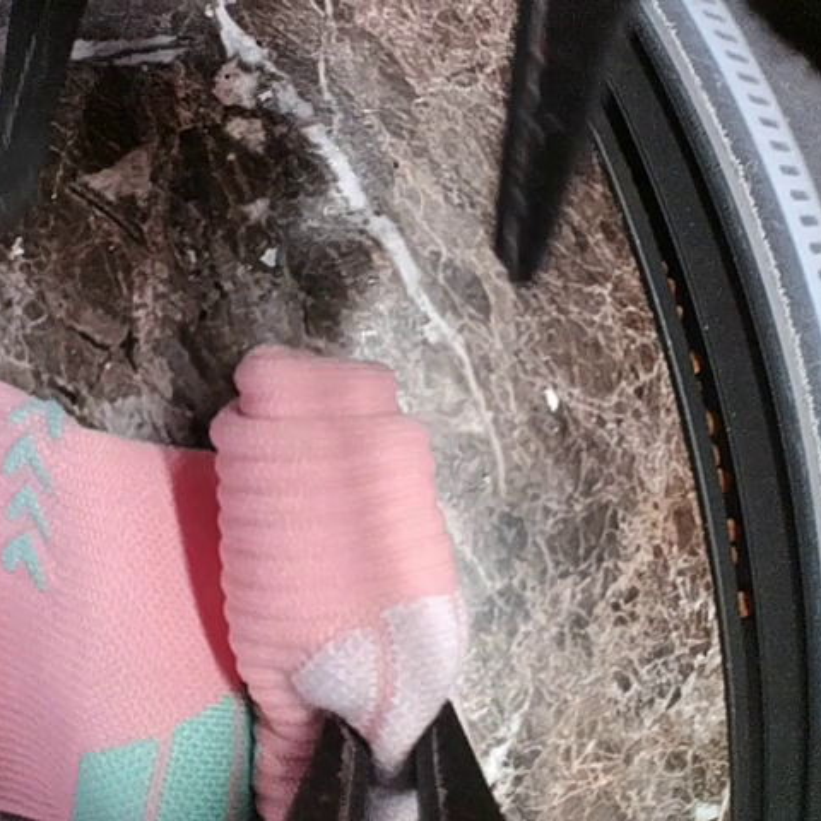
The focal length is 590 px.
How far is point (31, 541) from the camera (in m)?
0.087
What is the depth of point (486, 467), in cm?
12.6
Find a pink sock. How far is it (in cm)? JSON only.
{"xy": [346, 620], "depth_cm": 7.7}
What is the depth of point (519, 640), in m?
0.123
